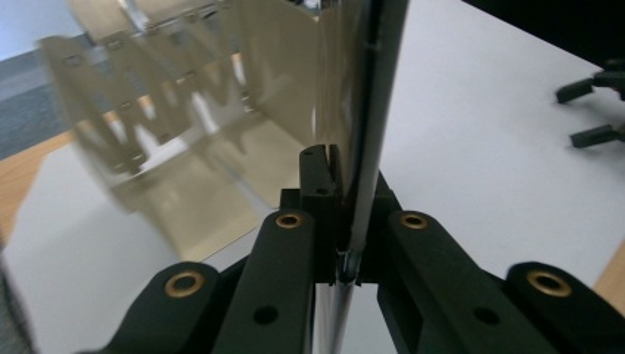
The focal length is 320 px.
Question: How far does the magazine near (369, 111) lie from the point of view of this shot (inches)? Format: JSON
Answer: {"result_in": 2.2}

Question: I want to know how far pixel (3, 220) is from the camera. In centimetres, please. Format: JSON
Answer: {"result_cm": 34.3}

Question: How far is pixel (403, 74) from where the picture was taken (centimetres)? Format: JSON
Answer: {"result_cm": 48.1}

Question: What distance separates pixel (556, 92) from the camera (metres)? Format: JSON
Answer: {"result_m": 0.444}

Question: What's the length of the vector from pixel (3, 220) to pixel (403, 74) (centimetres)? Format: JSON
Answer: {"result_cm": 53.0}

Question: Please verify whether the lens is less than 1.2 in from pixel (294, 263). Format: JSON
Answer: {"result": false}

